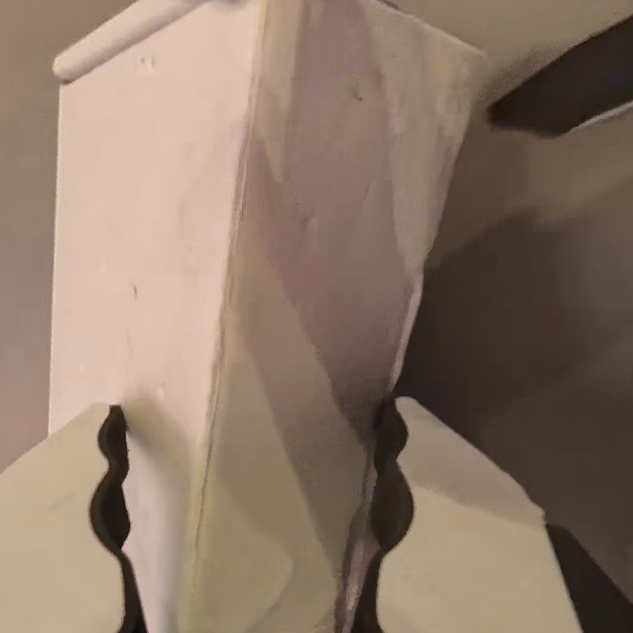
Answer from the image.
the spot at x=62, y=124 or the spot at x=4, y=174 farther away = spot at x=4, y=174
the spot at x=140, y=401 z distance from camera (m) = 0.123
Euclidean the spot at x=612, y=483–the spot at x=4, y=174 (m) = 0.251
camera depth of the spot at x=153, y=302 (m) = 0.121
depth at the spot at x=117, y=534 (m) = 0.093
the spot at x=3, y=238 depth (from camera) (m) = 0.225
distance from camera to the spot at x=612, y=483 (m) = 0.203
